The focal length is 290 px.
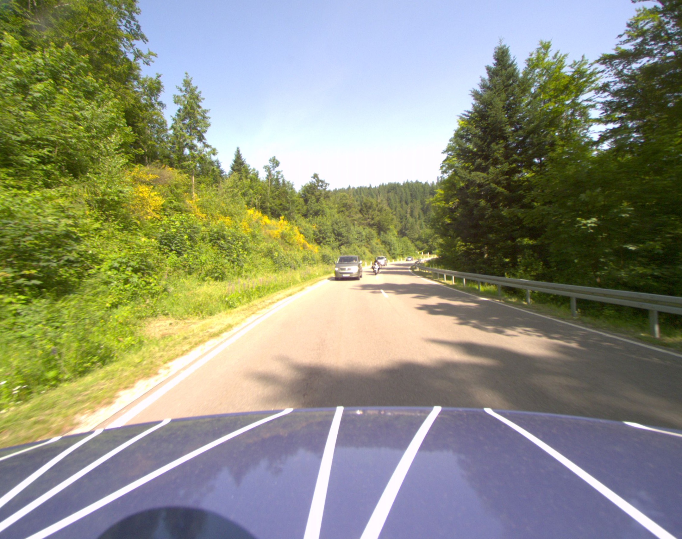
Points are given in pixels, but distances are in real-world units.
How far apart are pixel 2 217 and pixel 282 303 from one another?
7.79 metres

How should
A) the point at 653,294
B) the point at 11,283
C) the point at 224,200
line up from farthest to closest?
the point at 224,200, the point at 653,294, the point at 11,283

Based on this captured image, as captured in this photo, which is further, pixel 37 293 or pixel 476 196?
pixel 476 196

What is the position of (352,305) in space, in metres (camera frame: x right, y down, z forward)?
(0.39, 1.32, 10.61)

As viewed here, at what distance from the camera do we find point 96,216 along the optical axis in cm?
1095

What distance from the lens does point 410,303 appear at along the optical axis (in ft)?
36.0

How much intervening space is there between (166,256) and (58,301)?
6.07 m

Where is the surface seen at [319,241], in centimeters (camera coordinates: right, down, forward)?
(-469, -602, 6160)

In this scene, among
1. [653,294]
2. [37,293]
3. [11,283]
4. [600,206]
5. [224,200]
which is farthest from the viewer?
[224,200]

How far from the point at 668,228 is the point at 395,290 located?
32.7ft

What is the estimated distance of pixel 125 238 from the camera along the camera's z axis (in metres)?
10.9

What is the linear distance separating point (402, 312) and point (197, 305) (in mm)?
7451

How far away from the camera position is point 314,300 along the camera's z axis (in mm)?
12174

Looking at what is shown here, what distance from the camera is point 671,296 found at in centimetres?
846

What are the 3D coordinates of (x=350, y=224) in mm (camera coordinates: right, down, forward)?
(2028, -10616, 67526)

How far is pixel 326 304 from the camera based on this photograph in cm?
1106

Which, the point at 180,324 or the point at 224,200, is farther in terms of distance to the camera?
the point at 224,200

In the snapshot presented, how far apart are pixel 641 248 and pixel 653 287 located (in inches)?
89.4

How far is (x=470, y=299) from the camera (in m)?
11.7

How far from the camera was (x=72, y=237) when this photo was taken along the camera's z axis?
815cm

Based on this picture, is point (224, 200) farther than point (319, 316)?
Yes

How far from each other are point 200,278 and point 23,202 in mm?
6837

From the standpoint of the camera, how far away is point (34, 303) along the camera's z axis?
6302 mm
